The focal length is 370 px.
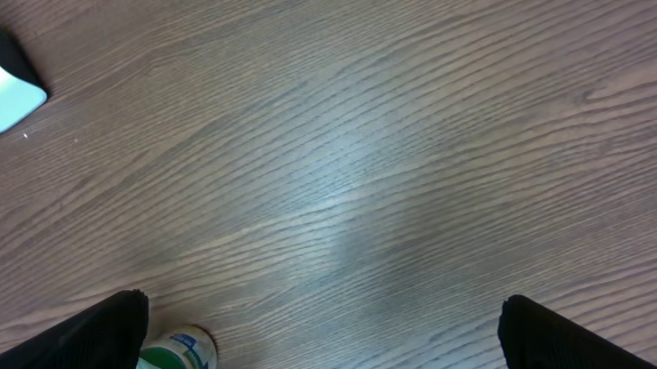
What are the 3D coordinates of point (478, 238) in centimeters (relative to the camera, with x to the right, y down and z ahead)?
(14.5, 5.2, 36.1)

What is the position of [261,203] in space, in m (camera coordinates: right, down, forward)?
(-0.070, 0.020, 0.385)

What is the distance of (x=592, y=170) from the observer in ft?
1.148

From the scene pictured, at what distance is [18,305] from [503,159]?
0.549 metres

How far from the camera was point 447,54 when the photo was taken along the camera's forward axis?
36.6 cm

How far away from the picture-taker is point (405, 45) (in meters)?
0.370

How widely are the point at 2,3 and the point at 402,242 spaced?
0.531 metres

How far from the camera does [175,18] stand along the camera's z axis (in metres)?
0.398

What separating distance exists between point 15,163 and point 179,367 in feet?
1.018

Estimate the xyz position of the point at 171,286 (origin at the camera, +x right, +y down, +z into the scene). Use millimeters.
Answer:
(-168, 109, 396)

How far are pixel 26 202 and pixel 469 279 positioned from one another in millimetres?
490

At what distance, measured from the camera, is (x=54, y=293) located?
16.21 inches

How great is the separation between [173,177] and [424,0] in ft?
1.049

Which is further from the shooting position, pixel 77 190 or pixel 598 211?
pixel 77 190

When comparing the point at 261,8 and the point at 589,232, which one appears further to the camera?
the point at 261,8

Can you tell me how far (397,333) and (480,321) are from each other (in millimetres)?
81

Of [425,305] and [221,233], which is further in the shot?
[221,233]

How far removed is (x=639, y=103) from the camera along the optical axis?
13.62 inches

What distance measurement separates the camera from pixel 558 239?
0.353 m

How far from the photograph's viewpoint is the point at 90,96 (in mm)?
408

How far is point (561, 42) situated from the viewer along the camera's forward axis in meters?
0.354
